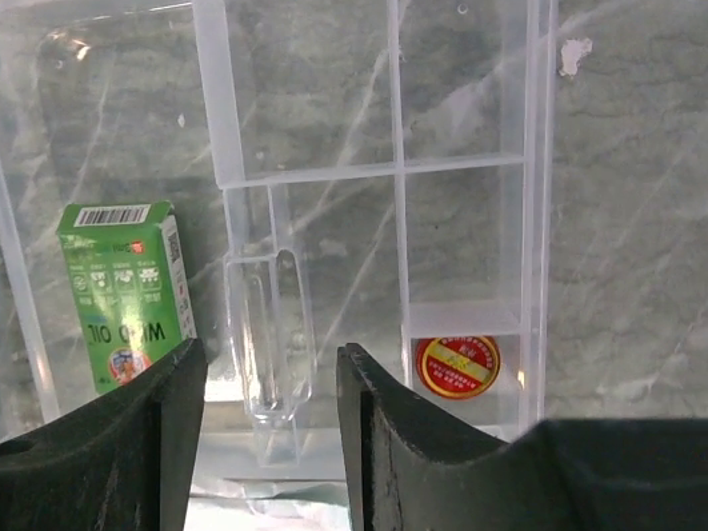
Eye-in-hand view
Input: How far are the tips of the gripper jaws from the compartmented tray near (308, 78)?
Output: 7.9 centimetres
